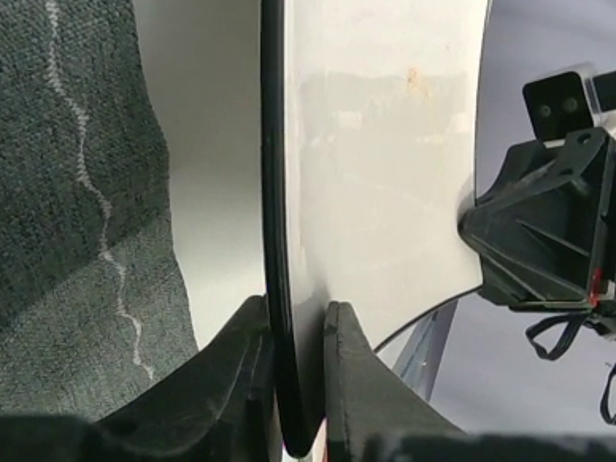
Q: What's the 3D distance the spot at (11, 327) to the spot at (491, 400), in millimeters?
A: approximately 724 millimetres
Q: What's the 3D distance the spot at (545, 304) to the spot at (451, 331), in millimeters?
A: approximately 416 millimetres
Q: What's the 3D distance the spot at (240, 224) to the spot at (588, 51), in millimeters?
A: approximately 369 millimetres
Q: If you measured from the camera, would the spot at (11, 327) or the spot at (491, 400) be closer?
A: the spot at (11, 327)
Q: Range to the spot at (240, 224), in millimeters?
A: approximately 198 millimetres
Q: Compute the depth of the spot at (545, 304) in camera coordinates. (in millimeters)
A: approximately 324 millimetres
